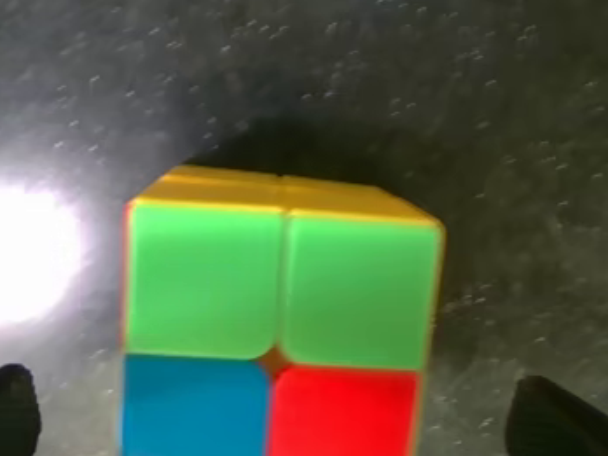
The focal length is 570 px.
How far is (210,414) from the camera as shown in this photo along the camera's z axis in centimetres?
9.2

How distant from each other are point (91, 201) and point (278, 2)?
0.066 m

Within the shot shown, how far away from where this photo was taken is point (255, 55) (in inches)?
5.29

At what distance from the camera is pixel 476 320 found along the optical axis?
0.494ft

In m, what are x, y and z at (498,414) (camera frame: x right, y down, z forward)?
(0.051, 0.049, 0.156)

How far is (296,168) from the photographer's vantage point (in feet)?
0.459

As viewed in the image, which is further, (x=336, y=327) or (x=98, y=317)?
(x=98, y=317)

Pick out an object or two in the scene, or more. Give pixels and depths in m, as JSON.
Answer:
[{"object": "colored cube", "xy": [280, 331], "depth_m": 0.091}]

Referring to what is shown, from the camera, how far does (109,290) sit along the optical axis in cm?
14.1

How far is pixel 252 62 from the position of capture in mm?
135

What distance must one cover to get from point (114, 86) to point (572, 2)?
112 millimetres

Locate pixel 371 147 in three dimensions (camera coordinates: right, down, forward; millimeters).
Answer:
(16, -20, 141)

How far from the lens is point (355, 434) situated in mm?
94

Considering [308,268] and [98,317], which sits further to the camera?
[98,317]

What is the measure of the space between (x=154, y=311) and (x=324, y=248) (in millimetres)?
28

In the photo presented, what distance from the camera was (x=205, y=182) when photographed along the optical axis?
0.110 m
